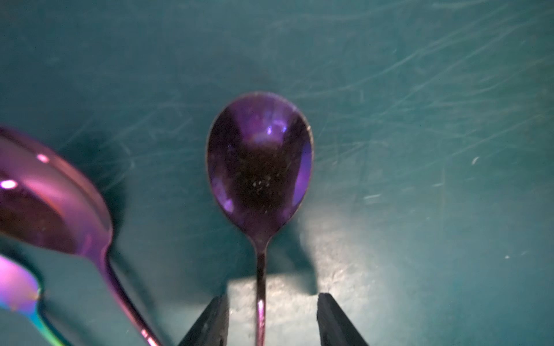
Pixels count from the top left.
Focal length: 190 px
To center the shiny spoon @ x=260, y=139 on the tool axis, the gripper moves 0.01 m to the left and 0.07 m up.
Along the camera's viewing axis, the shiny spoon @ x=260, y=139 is 0.08 m out.
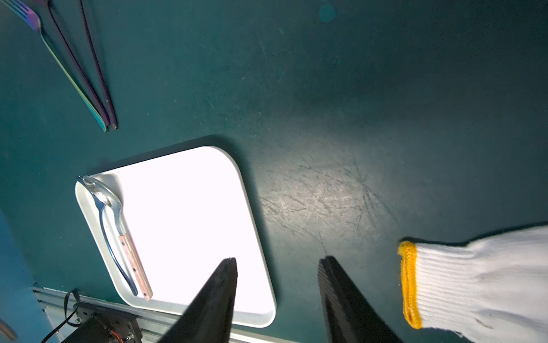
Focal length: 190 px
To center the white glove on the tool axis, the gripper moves 0.16 m to the right and 0.07 m down.
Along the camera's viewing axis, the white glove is 0.16 m out.
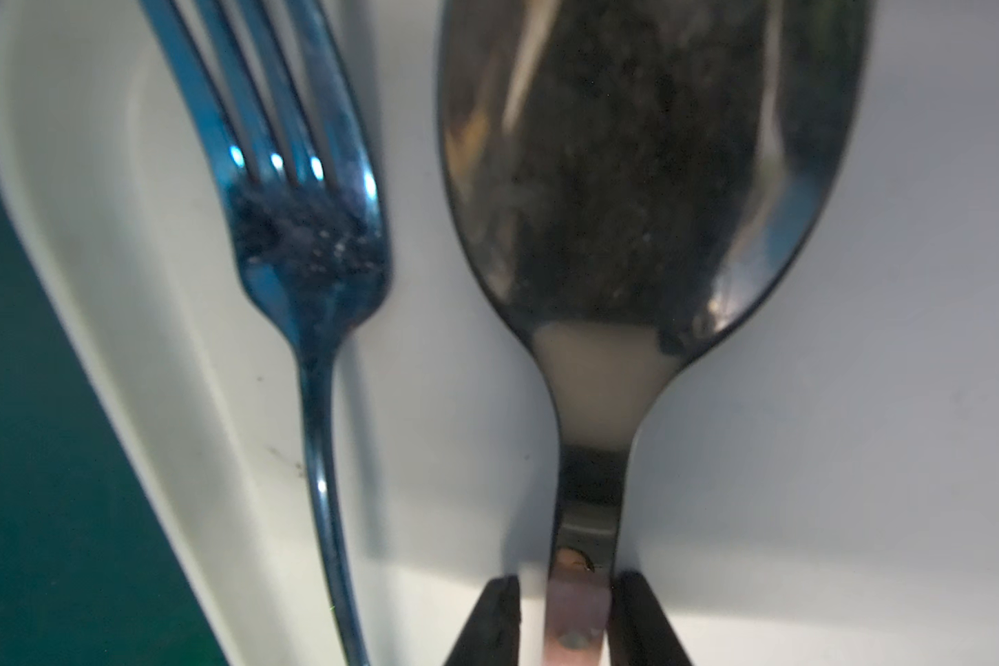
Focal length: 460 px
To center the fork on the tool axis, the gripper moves 0.04 m to the left and 0.08 m up.
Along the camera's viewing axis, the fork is 0.07 m out.
